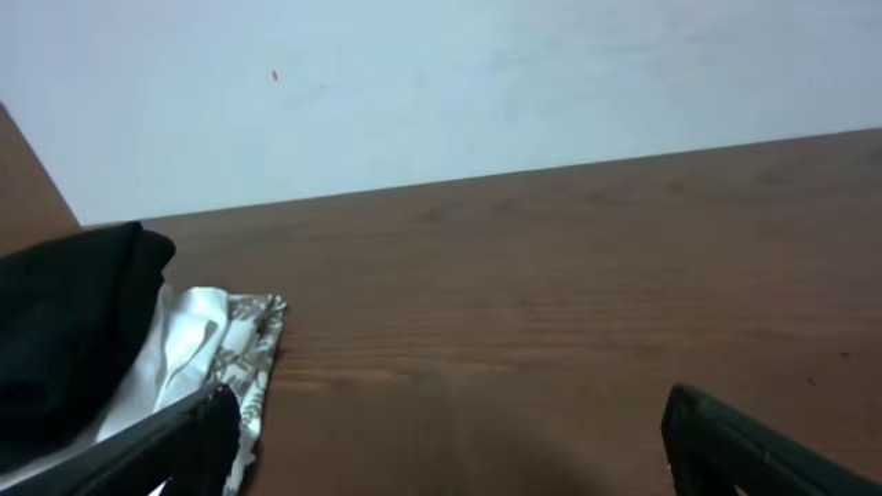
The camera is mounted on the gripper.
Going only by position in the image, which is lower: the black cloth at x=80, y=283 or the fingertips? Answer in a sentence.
The fingertips are lower in the image.
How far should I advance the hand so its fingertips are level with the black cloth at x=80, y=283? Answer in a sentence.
Along where the gripper points, the separation between its tips and the black cloth at x=80, y=283 is 15.0 cm.
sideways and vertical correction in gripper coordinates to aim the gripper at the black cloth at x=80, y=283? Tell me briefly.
Go 21.0 cm to the left and 5.8 cm down.
